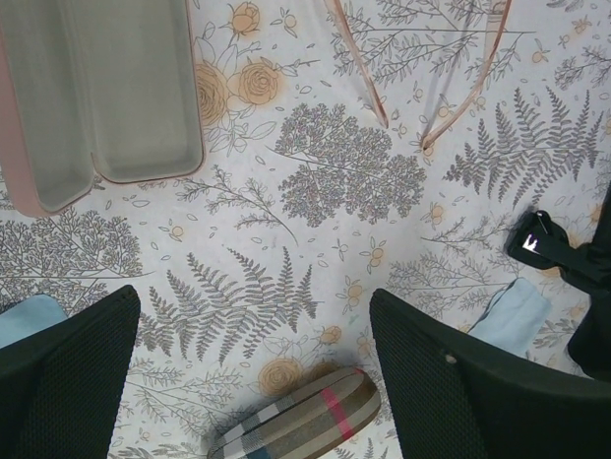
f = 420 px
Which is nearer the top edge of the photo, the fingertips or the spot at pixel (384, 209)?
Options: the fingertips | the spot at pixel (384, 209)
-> the spot at pixel (384, 209)
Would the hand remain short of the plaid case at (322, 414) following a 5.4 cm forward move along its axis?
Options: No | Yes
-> No
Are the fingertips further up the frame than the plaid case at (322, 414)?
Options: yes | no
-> yes
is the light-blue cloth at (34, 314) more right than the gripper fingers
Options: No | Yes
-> No
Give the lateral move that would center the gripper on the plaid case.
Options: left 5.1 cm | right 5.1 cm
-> right 5.1 cm
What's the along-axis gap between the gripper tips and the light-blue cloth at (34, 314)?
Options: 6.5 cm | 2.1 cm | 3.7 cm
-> 6.5 cm
